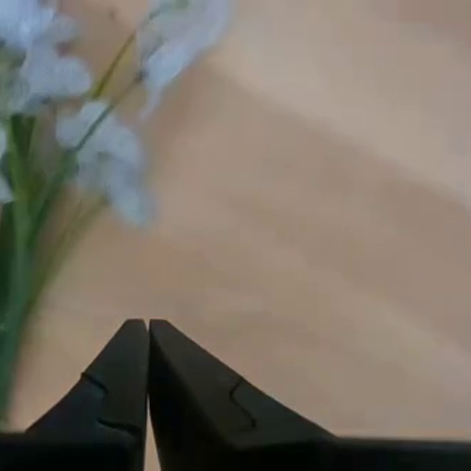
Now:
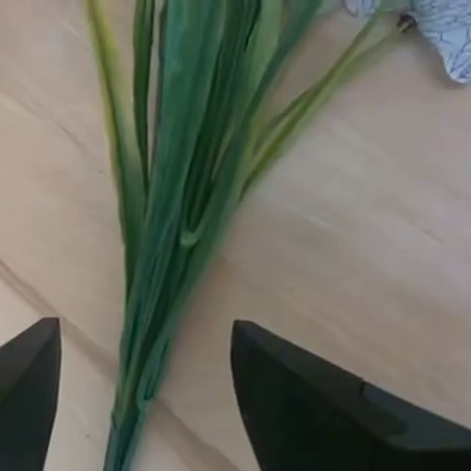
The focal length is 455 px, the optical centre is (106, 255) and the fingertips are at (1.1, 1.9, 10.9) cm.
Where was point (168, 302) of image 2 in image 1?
out of view
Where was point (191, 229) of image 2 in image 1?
[1, 321]
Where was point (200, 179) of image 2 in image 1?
[3, 292]
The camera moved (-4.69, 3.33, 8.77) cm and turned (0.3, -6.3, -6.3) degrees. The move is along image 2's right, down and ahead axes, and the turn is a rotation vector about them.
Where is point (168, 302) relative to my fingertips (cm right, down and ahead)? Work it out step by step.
Match in image 1: out of view, so can't triangulate
Depth by eye ≈ 12.3 cm
Right of the camera = (x − centre x) × depth / focal length = (168 − 106) × 12.3 / 455 = 1.7 cm
Down from the camera = (y − centre y) × depth / focal length = (302 − 255) × 12.3 / 455 = 1.3 cm
From the fingertips = (right, down, depth) − fingertips = (1.7, 1.3, 12.3) − (1.1, 1.9, 10.9) = (0.6, -0.6, 1.4) cm
Would closing now pinch that exact spot? maybe
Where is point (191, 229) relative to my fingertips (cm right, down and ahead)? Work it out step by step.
Match in image 1: (1, 321)
Lens distortion: small
Corrected for the turn = (1, 321) rotated by (-0.3, 6.3, 6.3) degrees = (46, 313)
Parallax in x = 46 − 191 = -145 px
Pixels from centre = 46 − 106 = -60 px
Depth = (focal length × move right − pixels from centre × move ahead) / parallax = (455 × (-4.69) − (-60) × 8.77) / (-145) = (-2133.95 − (-526.2)) / (-145) = -1607.75 / (-145) = 11.1 cm
Right of the camera = (x − centre x) × depth / focal length = (191 − 106) × 11.1 / 455 = 2.1 cm
Down from the camera = (y − centre y) × depth / focal length = (229 − 255) × 11.1 / 455 = -0.6 cm
From the fingertips = (right, down, depth) − fingertips = (2.1, -0.6, 11.1) − (1.1, 1.9, 10.9) = (1.0, -2.5, 0.2) cm
Would closing now pinch that exact spot? no
